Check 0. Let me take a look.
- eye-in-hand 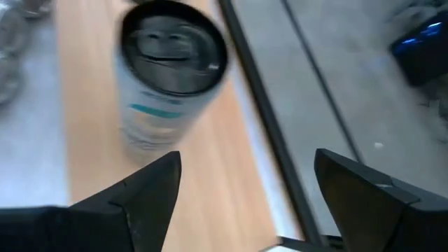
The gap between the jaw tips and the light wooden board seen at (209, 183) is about 148 millimeters.
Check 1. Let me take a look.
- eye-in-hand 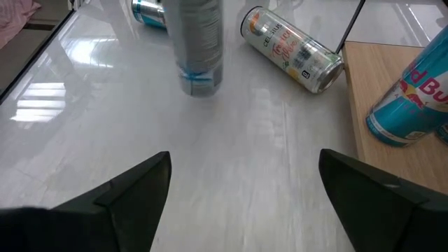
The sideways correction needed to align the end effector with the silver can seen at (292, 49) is 83 millimeters right.
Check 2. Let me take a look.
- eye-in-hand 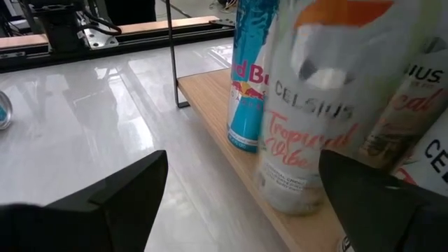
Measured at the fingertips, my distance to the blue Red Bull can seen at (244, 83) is 74 millimeters.
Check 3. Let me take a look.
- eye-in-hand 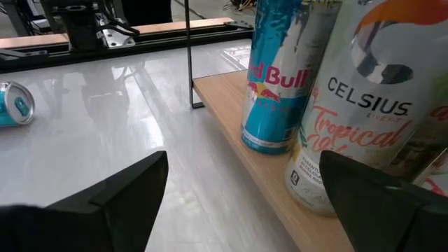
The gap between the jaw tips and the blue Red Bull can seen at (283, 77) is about 75 millimeters.
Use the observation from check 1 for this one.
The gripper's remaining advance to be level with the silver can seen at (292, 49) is 222 millimeters.
